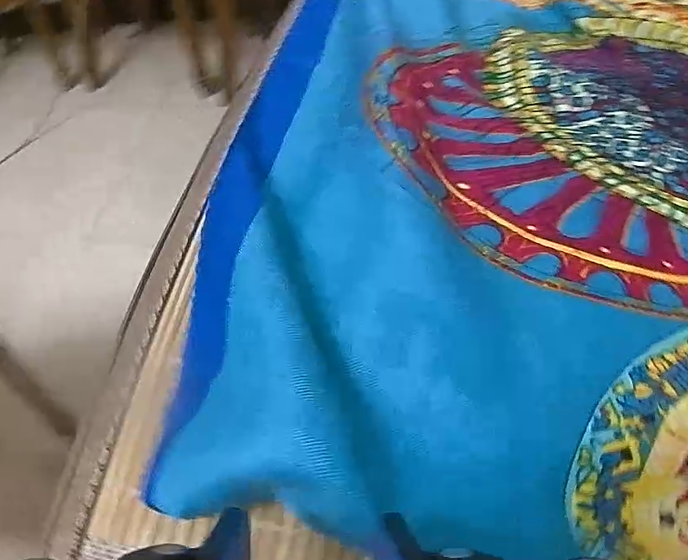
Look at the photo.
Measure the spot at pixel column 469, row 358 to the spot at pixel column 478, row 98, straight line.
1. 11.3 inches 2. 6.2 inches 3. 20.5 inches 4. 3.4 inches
2. 6.2 inches
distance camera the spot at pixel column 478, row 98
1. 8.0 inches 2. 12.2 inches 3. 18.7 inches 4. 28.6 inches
2. 12.2 inches
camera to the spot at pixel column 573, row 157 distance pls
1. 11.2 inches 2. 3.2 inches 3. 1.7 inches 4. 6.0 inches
1. 11.2 inches
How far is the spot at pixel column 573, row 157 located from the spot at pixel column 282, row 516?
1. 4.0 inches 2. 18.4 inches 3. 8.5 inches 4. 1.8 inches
3. 8.5 inches
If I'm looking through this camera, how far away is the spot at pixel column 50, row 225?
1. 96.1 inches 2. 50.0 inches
2. 50.0 inches
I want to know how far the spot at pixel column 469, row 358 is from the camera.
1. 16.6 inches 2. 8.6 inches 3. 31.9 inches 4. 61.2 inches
2. 8.6 inches
